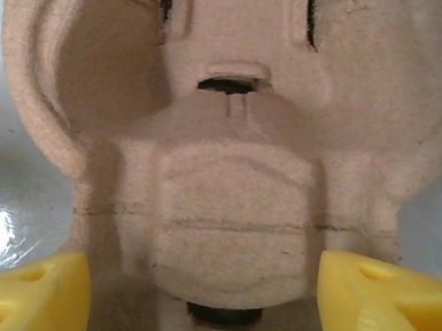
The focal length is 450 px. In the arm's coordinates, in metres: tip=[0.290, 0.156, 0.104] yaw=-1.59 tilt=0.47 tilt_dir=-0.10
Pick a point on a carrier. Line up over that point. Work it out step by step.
Carrier: pixel (237, 54)
Spot straight below the gripper: (203, 266)
Gap right in the picture ≈ 0.012 m
Gap up in the picture ≈ 0.050 m
Picture right, in the arm's axes = (cos(yaw), sin(yaw)) = (cos(-1.59), sin(-1.59)) = (-0.019, -1.000)
Picture up, in the arm's axes = (-sin(yaw), cos(yaw)) = (1.000, -0.019)
Move = gap right × picture right + gap up × picture up = 0.012 × (-0.019, -1.000) + 0.050 × (1.000, -0.019) = (0.050, -0.013) m
New position = tip + move = (0.290, 0.156) + (0.050, -0.013) = (0.340, 0.143) m
Distance to move = √(0.050² + (-0.013)²) = 0.052 m
Lined up before moving (within 0.02 m)? 0.052 ≥ 0.02, so no
